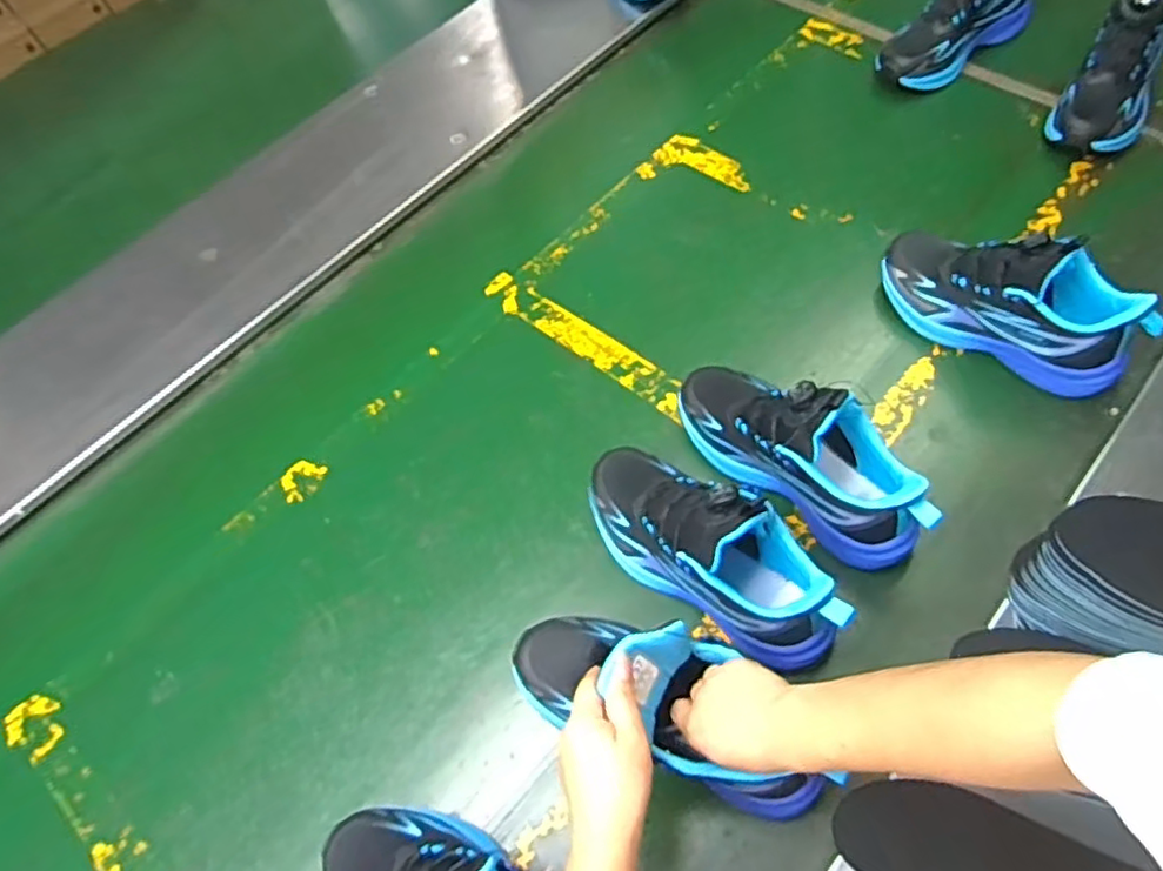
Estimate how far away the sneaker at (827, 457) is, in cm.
65.7
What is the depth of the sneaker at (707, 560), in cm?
62.3
